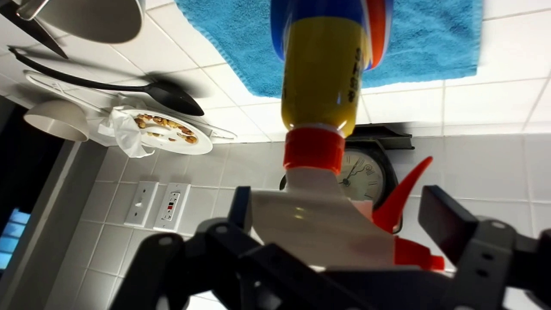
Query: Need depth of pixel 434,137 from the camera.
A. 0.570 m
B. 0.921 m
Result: A
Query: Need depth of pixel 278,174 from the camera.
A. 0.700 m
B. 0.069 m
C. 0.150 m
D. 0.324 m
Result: A
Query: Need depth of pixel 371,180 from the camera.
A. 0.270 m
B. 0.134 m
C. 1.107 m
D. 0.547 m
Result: D
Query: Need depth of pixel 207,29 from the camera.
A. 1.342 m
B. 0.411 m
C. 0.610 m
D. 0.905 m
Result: B
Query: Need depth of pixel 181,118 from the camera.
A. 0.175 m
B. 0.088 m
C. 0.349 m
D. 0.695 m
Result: D
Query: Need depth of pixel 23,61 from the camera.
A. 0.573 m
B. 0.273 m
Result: A
